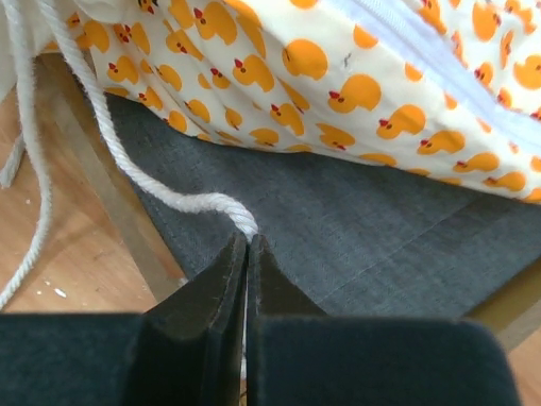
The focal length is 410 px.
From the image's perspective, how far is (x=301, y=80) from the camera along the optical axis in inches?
4.79

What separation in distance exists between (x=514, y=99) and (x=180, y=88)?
0.150 m

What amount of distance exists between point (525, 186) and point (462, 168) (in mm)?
32

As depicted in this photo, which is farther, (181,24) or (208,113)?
(208,113)

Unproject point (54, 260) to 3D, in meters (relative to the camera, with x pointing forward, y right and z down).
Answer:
(0.276, -0.145, 0.039)

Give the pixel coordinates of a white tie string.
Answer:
[132,167]

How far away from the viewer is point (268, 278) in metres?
0.100

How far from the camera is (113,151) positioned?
0.196 metres

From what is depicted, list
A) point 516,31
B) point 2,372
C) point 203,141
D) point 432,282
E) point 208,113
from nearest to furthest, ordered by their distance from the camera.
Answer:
point 2,372 → point 516,31 → point 208,113 → point 432,282 → point 203,141

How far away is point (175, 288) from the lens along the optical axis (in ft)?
0.619

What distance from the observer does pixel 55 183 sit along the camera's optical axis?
0.293 m

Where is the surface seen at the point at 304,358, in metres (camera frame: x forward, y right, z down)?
(0.032, 0.003, 0.012)

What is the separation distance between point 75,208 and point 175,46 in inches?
6.30

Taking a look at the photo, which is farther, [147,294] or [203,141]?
[147,294]

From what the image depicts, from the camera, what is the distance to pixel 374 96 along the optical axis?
0.413 feet

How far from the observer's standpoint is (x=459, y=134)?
0.144 meters

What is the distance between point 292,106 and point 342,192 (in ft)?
0.362

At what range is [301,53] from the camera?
0.112 meters
